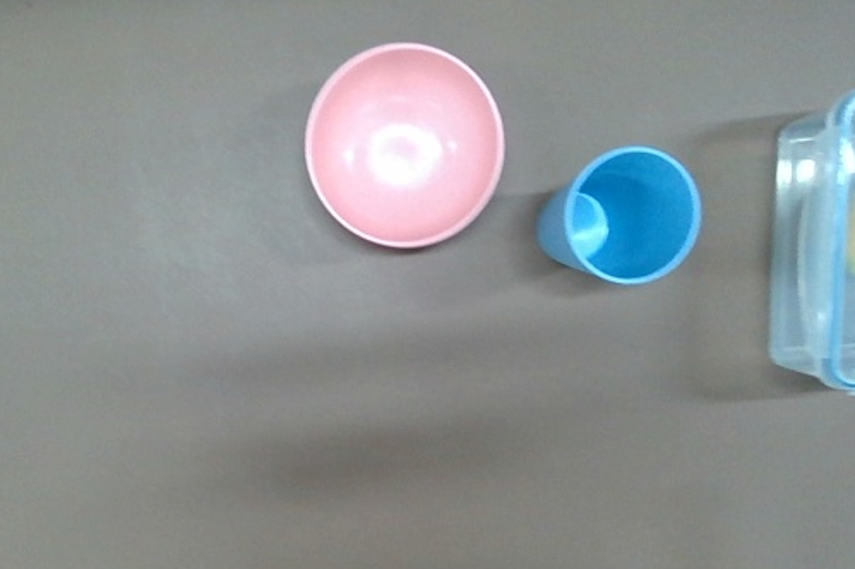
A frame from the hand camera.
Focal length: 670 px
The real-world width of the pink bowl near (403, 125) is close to 13.6 centimetres.
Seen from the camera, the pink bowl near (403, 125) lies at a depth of 48.7 centimetres.
